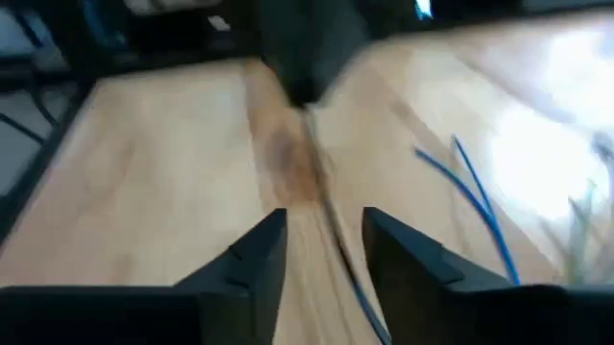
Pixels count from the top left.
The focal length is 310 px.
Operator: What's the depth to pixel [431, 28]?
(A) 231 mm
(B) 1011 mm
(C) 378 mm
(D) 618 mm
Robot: C
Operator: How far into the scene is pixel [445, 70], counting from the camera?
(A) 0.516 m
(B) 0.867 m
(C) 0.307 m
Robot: C
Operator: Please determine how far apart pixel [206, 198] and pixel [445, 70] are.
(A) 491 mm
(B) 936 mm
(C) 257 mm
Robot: C
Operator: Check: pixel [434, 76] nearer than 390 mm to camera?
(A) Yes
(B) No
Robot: A
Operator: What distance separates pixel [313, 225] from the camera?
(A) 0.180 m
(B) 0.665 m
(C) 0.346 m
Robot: A
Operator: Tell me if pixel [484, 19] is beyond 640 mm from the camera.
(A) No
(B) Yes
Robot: A
